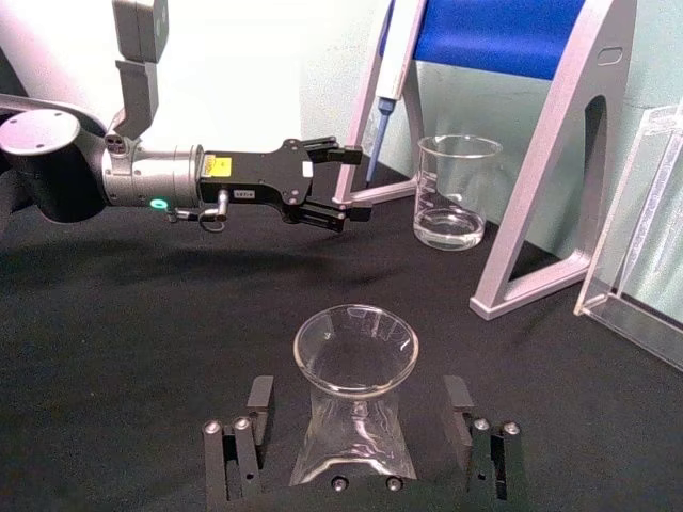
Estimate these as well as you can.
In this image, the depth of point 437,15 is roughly 43.5 centimetres.
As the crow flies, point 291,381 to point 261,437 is 19.3 centimetres.
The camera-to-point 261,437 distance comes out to 13.8 centimetres.
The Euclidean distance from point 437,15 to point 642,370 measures 38.5 centimetres.
